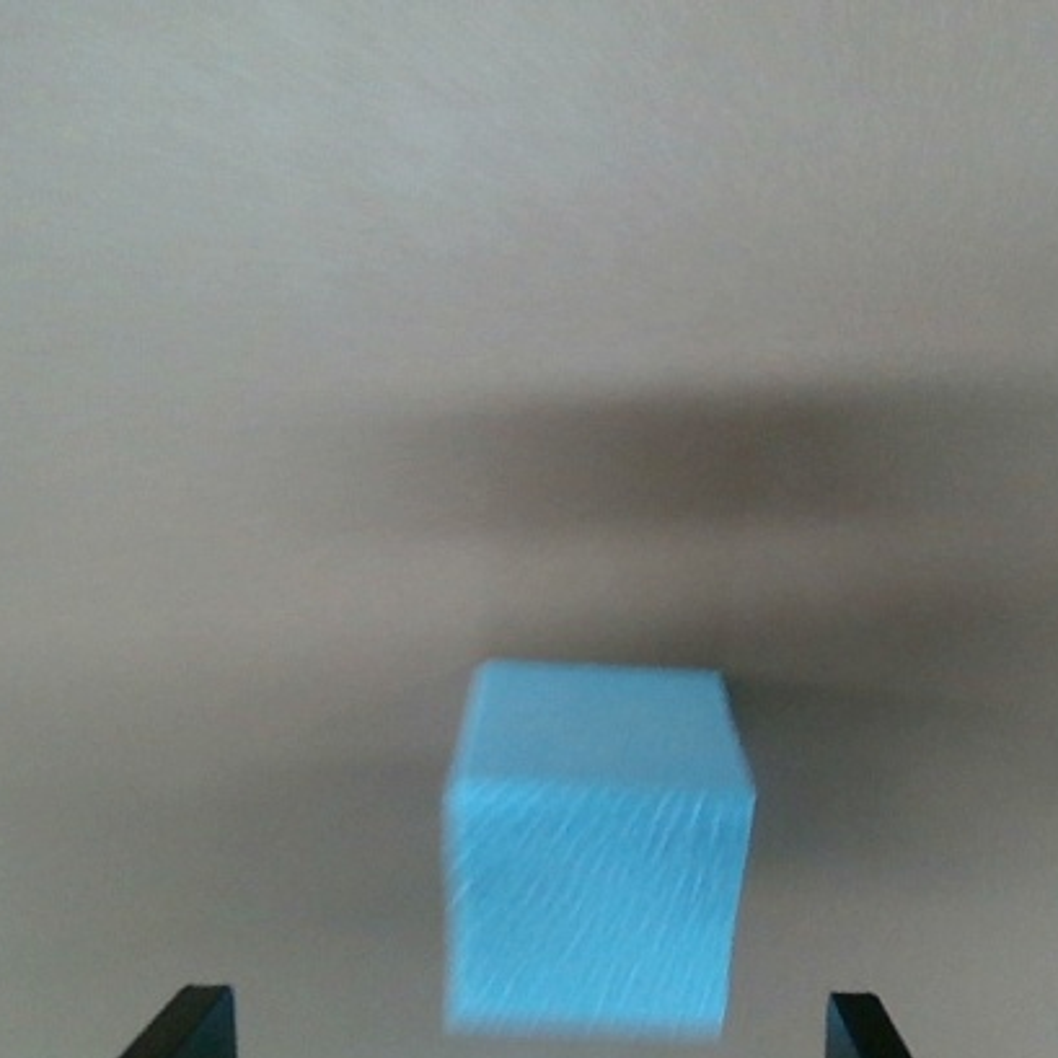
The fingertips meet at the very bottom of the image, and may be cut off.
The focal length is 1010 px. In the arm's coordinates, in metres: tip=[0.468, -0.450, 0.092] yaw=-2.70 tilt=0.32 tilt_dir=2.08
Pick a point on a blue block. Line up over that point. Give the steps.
Blue block: pixel (596, 849)
Spot straight below the gripper: (541, 835)
Error right in the image ≈ 0.011 m
Error up in the image ≈ -0.004 m
Image right, in the arm's axes = (cos(yaw), sin(yaw)) = (cos(-2.70), sin(-2.70)) = (-0.904, -0.427)
Image up, in the arm's axes = (-sin(yaw), cos(yaw)) = (0.427, -0.904)
Move = error right * image right + error up * image up = 0.011 * (-0.904, -0.427) + (-0.004) * (0.427, -0.904) = (-0.012, -0.001) m
New position = tip + move = (0.468, -0.450) + (-0.012, -0.001) = (0.456, -0.451) m
Distance to move = sqrt((-0.012)^2 + (-0.001)^2) = 0.012 m
Lined up before moving (within 0.02 m)? 0.012 < 0.02, so yes
